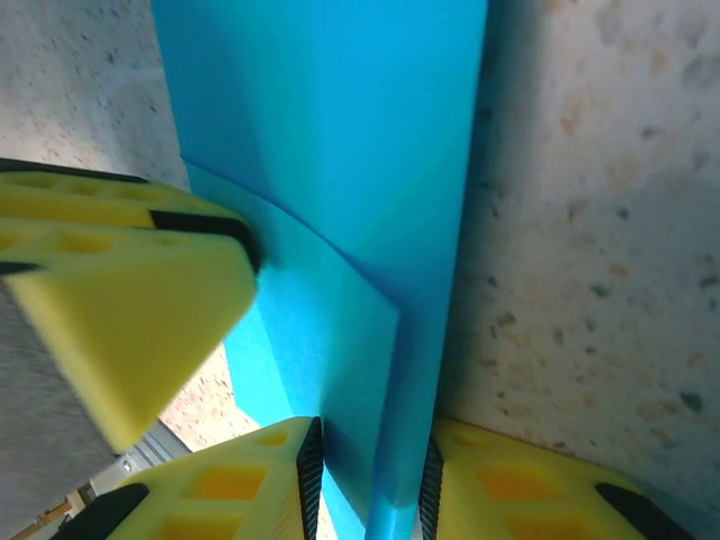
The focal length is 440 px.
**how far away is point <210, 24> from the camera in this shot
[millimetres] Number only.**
93

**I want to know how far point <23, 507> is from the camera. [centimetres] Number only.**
7.3

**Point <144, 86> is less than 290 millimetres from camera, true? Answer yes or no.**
Yes

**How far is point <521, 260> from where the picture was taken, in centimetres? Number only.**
6.6

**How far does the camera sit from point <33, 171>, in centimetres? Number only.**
10.9

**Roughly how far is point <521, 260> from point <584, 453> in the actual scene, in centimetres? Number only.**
3.4

